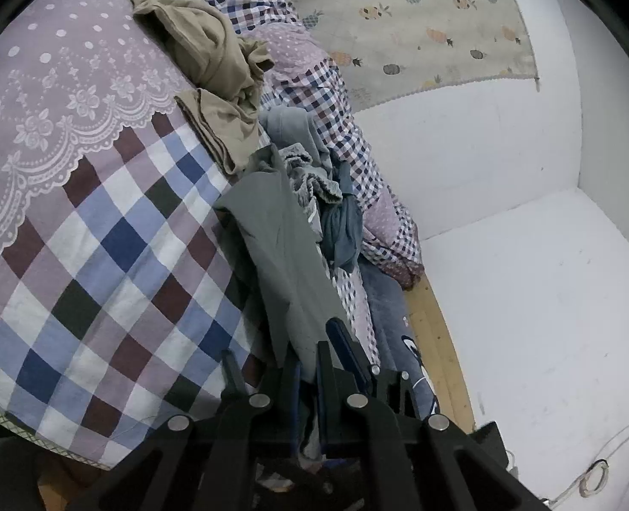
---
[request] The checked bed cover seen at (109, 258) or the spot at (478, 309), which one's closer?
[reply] The checked bed cover seen at (109, 258) is closer.
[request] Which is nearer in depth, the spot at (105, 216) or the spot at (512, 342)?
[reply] The spot at (105, 216) sits closer.
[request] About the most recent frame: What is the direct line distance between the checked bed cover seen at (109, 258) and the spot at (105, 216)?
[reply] That's roughly 2.4cm.
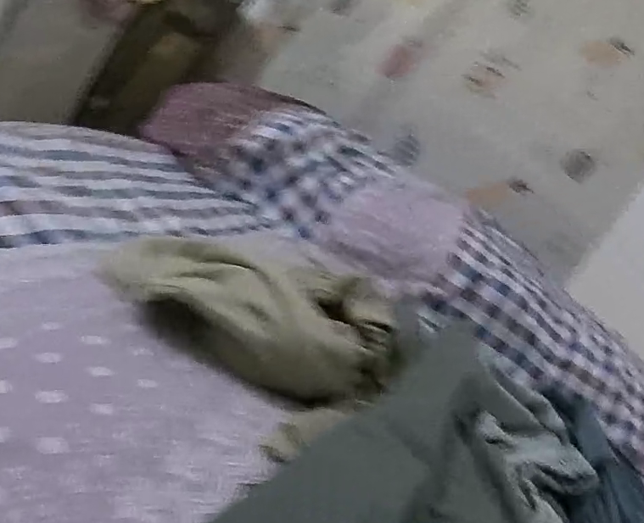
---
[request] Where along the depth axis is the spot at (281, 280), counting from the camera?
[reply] Close to 40.5cm.
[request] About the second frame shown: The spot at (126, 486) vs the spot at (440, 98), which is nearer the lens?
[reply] The spot at (126, 486) is closer to the camera.
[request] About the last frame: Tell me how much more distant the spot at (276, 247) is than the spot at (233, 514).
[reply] By about 59.2cm.
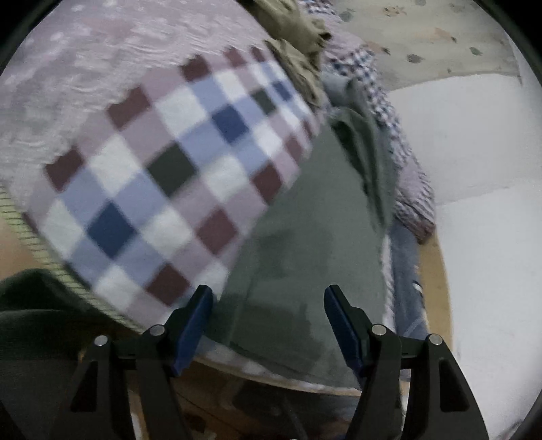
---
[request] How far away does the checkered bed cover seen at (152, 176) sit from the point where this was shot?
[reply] Maybe 10.5cm.
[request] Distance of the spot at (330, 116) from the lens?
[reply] 31.1cm.
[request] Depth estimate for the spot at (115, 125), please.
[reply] About 8.3cm from the camera.
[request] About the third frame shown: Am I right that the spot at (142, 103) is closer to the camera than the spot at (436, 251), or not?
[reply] Yes.
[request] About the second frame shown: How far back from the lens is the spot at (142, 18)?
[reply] About 122.4cm from the camera.
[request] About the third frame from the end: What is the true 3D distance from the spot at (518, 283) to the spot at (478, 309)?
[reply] I'd say 36.9cm.
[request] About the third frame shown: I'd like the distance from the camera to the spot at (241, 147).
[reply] That's 13.7cm.
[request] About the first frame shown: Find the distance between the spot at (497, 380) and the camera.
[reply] Roughly 101.0cm.
